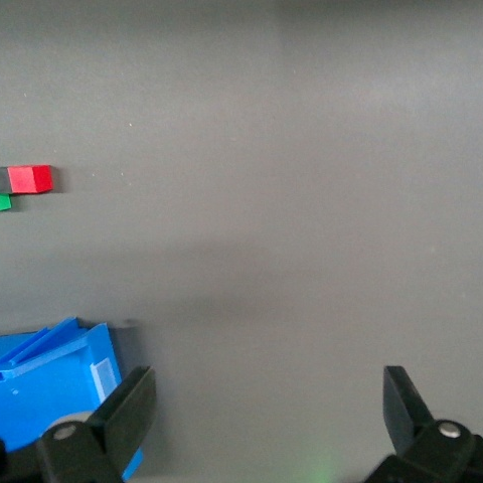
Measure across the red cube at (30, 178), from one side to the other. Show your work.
True span ≈ 3.7 cm
Edges: (29, 165), (31, 192)
Span in pixels = √((31 − 29)² + (192 − 165)²) = 27 px
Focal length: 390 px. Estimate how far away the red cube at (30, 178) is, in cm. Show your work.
Depth = focal length × true span ÷ span in pixels = 390 × 3.7 ÷ 27 = 53.4 cm
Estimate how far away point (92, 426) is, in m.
0.11
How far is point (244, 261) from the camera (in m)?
0.58
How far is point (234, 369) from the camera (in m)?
0.63
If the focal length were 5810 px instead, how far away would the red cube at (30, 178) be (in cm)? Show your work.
Depth = focal length × true span ÷ span in pixels = 5810 × 3.7 ÷ 27 = 796.2 cm
